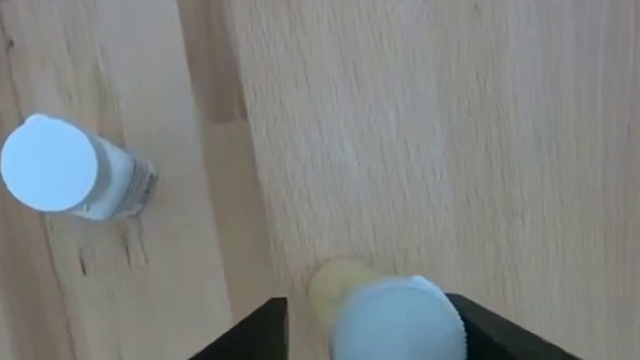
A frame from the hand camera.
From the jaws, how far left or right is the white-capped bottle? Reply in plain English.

Laterally, the white-capped bottle lies away from the gripper tips by 3 mm to the right.

